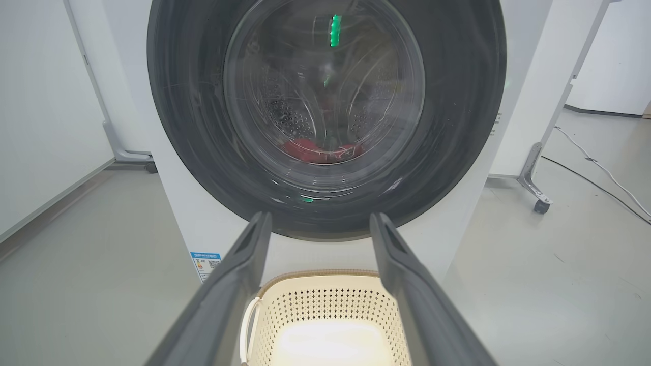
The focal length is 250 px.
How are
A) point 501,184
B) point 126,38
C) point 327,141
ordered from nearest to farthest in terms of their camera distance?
point 126,38 < point 327,141 < point 501,184

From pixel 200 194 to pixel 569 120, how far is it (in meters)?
2.970

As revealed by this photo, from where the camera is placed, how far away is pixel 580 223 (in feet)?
2.869

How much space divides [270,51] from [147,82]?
0.172m

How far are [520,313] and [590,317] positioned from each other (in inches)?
6.84

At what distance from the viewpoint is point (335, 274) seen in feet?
1.570

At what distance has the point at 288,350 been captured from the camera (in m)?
0.475

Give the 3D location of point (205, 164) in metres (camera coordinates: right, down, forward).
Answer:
(-0.183, -0.020, 0.383)

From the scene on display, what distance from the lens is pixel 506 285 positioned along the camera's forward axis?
63.4cm

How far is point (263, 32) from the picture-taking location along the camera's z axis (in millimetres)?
340

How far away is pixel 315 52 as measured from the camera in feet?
1.199

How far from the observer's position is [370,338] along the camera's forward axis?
49.3 centimetres

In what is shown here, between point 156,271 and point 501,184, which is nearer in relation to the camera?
point 156,271

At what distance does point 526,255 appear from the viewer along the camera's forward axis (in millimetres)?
729

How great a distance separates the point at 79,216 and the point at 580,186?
6.528 ft

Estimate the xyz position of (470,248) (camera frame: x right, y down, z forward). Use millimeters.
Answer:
(438, 216, 747)

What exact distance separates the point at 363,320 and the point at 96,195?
99.3cm

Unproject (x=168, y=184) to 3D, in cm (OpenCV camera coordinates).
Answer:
(-26.8, 1.2, 42.6)

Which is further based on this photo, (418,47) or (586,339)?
(586,339)

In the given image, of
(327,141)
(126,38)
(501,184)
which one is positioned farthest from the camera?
(501,184)

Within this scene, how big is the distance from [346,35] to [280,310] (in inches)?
19.40

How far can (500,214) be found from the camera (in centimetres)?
90.4

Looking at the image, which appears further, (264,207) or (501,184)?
(501,184)
